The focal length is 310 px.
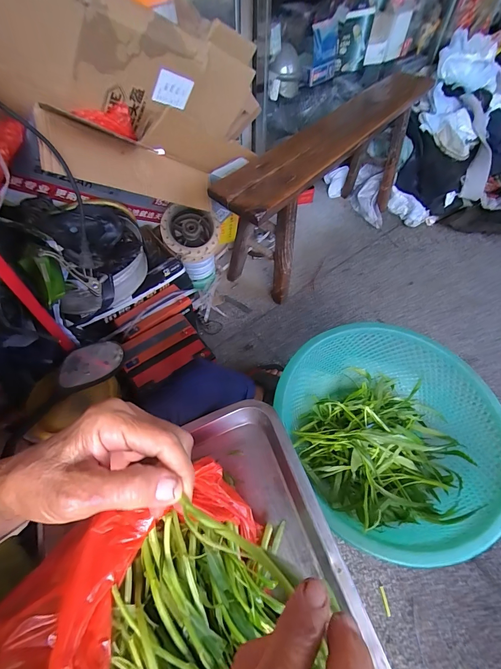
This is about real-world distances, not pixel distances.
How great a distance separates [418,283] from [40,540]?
114.8 centimetres

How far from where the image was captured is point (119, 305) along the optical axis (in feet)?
2.466

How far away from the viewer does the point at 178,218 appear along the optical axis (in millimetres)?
856

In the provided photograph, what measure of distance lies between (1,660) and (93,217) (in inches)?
25.96

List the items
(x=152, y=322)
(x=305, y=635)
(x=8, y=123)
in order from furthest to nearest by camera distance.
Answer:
(x=152, y=322) > (x=8, y=123) > (x=305, y=635)

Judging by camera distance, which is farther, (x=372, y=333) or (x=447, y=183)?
(x=447, y=183)

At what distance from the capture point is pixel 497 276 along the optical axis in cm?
108.3

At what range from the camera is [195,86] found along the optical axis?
2.180 ft

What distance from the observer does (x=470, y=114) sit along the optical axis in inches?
45.21

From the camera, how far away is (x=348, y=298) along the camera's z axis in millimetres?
1028

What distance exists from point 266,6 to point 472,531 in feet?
4.313

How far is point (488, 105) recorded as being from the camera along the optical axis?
3.797 ft

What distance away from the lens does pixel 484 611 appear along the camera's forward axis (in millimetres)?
579

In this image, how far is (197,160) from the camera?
794 mm

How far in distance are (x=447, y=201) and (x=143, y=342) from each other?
4.064 ft

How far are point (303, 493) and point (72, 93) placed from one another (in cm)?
73.4

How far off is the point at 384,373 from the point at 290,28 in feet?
4.449

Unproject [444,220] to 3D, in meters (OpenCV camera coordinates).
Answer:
(0.761, -0.445, 1.230)

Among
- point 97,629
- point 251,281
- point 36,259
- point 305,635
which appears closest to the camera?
point 305,635

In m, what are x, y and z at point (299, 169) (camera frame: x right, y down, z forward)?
(0.116, -0.387, 0.740)

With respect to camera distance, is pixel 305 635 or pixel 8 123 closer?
pixel 305 635

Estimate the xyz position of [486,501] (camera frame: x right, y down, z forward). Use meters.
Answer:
(0.324, 0.228, 0.431)
